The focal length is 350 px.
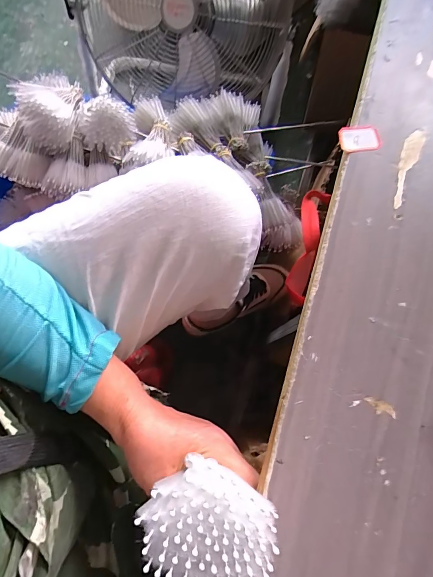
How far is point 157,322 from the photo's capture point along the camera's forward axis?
0.322 m

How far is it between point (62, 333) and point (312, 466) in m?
0.206

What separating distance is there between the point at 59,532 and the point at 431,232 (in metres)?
0.385

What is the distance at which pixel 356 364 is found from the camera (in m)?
0.263

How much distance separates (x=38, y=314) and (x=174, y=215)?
0.410ft

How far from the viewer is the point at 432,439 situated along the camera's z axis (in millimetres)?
253

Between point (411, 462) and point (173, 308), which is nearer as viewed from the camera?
point (411, 462)

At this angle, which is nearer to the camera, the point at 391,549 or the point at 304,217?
the point at 391,549

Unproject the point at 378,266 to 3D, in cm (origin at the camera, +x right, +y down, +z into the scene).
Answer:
(13.0, -1.8, 28.1)

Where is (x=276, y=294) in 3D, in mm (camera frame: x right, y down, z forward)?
(114, 12, 669)

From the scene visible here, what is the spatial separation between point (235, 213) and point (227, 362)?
0.650 m

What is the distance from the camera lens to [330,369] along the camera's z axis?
26.2cm

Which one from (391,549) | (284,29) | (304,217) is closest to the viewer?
(391,549)

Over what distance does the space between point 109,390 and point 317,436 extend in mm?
157

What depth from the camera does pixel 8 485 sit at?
0.809 ft

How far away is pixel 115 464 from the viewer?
1.153 feet

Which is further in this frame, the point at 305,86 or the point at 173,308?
the point at 305,86

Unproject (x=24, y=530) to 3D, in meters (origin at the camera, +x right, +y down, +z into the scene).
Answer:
(-0.132, 0.167, 0.241)

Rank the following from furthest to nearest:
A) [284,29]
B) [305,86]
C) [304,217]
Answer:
[305,86], [284,29], [304,217]

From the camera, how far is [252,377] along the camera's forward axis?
873 millimetres

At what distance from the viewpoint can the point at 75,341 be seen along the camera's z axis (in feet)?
0.864

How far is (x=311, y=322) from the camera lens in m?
0.269

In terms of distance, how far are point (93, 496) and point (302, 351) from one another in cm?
26.1
